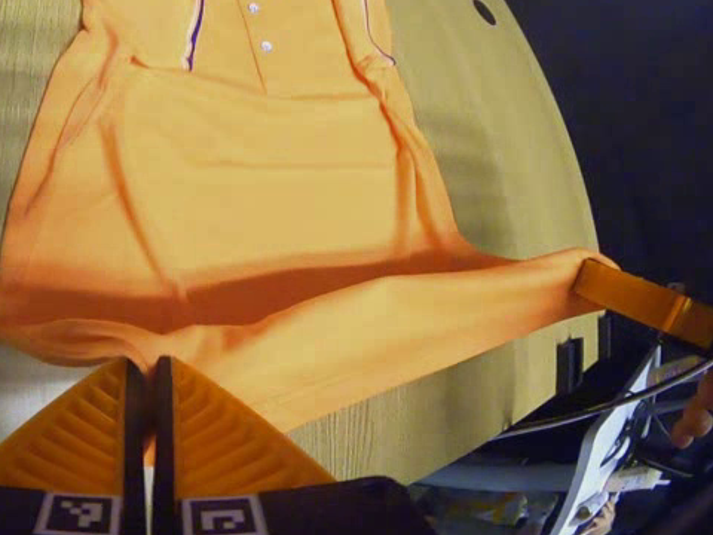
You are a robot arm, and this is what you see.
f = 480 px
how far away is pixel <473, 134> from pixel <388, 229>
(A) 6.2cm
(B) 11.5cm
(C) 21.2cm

(C)

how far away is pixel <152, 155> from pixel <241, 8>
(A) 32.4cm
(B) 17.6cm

(B)

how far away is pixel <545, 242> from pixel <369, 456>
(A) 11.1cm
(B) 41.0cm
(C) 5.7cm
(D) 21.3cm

(B)

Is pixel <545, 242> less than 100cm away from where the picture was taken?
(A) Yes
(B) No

(A)

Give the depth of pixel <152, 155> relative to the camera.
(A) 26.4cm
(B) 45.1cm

(A)

